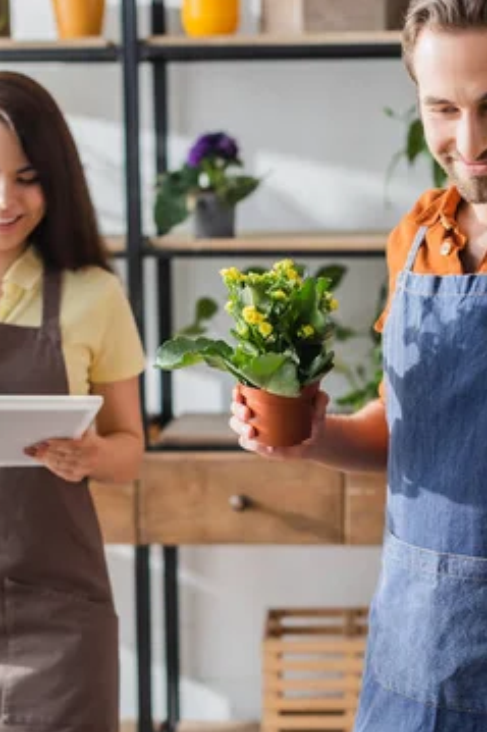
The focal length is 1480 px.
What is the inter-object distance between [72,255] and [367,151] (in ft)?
4.58

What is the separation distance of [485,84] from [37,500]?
41.5 inches

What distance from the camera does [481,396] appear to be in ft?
6.04

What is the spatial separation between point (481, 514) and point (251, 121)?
2103 mm

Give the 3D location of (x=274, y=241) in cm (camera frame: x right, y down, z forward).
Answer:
(7, -28, 335)

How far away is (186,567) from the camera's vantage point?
12.7ft

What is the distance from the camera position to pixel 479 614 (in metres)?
1.80

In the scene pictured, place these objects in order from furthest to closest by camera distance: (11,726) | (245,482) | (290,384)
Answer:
(245,482)
(11,726)
(290,384)

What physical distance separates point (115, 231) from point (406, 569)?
2104 millimetres

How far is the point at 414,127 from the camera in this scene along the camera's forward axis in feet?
11.2

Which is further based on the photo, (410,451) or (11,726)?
(11,726)

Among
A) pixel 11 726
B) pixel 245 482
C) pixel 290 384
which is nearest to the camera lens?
pixel 290 384

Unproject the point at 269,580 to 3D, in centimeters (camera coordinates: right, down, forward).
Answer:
(7, 56, 384)

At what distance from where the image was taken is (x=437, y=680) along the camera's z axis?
1.83m

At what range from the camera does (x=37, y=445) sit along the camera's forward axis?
2.35 m

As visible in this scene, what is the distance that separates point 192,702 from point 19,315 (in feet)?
5.73

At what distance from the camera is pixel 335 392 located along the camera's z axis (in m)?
3.73

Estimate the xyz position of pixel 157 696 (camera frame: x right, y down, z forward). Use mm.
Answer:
(-229, 882, 3908)

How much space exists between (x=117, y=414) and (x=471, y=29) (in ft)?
3.34

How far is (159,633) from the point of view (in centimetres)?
388

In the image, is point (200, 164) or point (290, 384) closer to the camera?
point (290, 384)

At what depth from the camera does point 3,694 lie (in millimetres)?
2365

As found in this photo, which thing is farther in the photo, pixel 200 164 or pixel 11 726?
pixel 200 164
